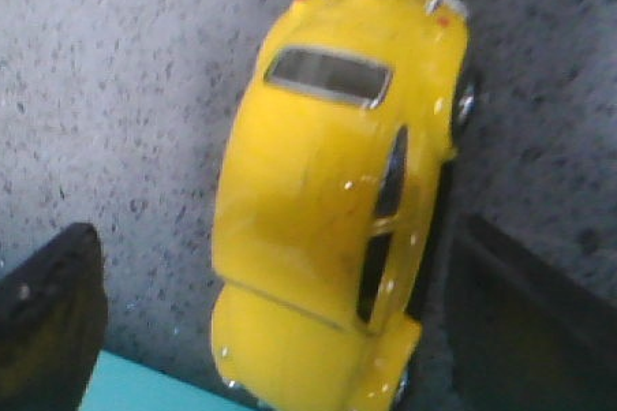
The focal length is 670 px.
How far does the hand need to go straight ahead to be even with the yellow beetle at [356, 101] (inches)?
1.0
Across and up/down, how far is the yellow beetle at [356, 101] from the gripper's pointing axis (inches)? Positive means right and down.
[0.7, -1.1]
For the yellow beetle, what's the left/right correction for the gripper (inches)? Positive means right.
0.7
